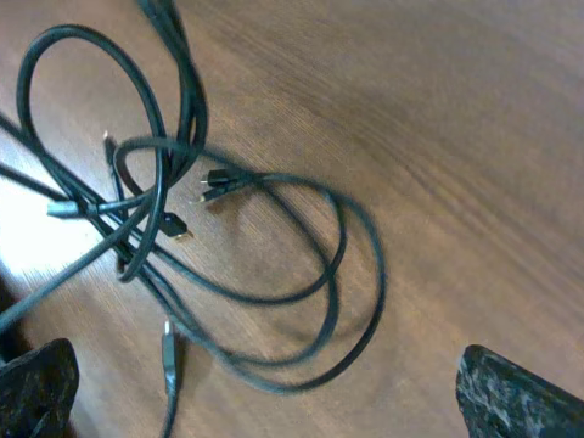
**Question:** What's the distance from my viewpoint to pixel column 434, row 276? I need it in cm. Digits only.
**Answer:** 29

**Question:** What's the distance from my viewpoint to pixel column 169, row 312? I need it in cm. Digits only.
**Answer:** 30

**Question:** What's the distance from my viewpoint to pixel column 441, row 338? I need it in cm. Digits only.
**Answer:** 27

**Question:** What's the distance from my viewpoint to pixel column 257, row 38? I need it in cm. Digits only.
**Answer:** 40

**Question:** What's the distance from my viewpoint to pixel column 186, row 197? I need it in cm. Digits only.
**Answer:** 34

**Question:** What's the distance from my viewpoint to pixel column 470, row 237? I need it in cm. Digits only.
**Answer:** 29

